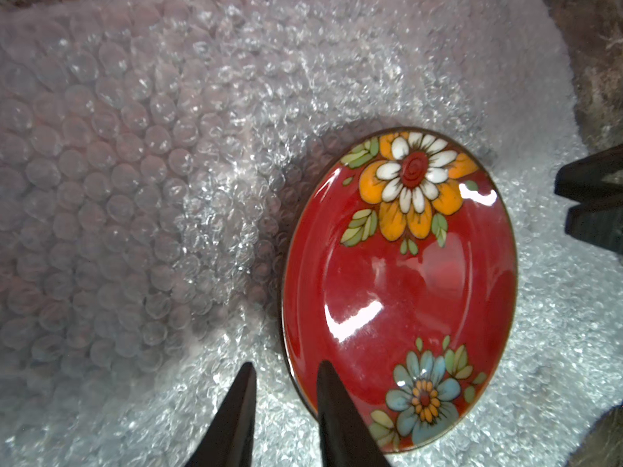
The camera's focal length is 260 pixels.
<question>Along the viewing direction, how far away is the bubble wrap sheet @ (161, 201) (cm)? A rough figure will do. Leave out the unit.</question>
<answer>11</answer>
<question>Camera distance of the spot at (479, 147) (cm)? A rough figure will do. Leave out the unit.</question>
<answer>20</answer>
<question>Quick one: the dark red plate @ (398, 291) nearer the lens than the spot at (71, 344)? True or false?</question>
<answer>false</answer>
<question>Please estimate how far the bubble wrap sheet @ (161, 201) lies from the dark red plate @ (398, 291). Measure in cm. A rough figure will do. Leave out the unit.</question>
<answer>13</answer>
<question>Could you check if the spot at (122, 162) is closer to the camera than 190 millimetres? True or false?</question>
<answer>true</answer>
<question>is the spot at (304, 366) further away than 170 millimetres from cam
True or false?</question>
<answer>false</answer>
